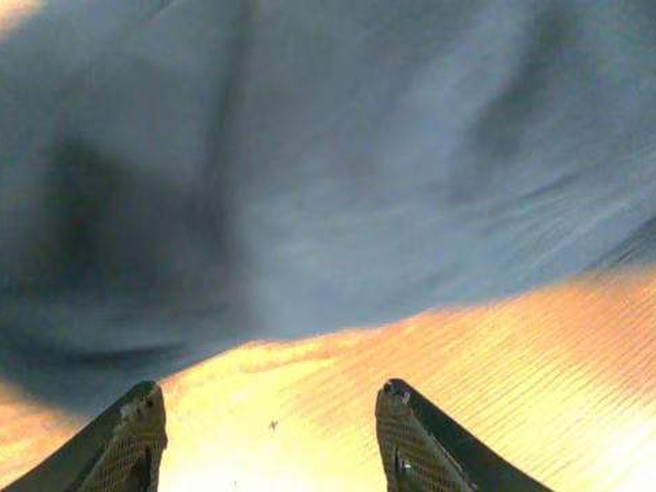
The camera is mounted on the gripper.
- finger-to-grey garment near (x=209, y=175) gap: 24 centimeters.
